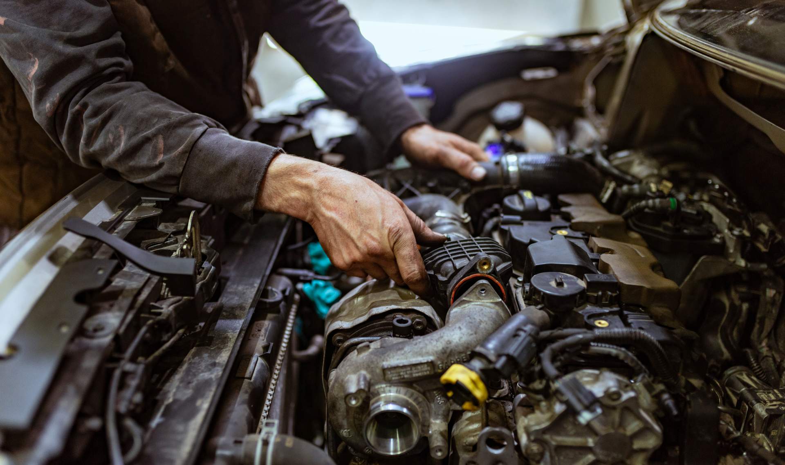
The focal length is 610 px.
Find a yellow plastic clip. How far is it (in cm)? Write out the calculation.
Location: (467, 383)
Endpoints: (447, 368), (483, 401)
Span in the image = √((483 - 447)² + (401 - 368)²) = 49 px
Physical span ≈ 4.0 cm
Distance from the camera = focal length · physical span / span in the image = 610 · 4.0 / 49 = 49.8 cm
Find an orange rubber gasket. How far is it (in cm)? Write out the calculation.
Location: (475, 277)
Endpoints: (452, 288), (503, 286)
Span in the image = √((503 - 452)² + (288 - 286)²) = 51 px
Physical span ≈ 5.1 cm
Distance from the camera = focal length · physical span / span in the image = 610 · 5.1 / 51 = 61.0 cm
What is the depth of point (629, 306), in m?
0.594
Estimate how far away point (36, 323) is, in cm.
45.7
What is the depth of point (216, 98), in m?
0.853
